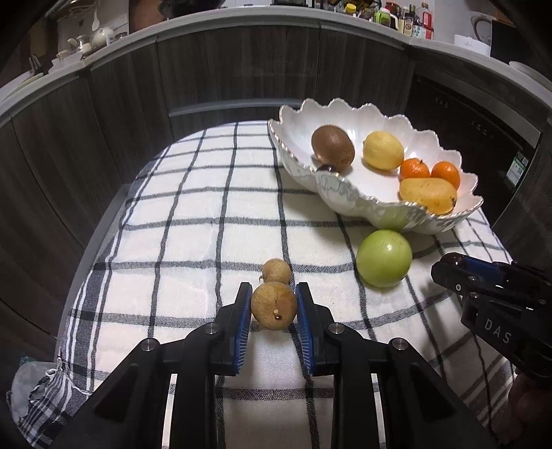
Distance of the point at (x=362, y=168) from the lens? Round it. Tell me briefly. -> 27 cm.
Depth of the point at (x=284, y=187) from the viewer? Round it. Answer in a sentence. -> The point at (x=284, y=187) sits about 25 cm away.
distance from the point at (x=210, y=299) to the point at (x=417, y=350)? Round it. Tell me briefly. -> Somewhere around 17 cm.
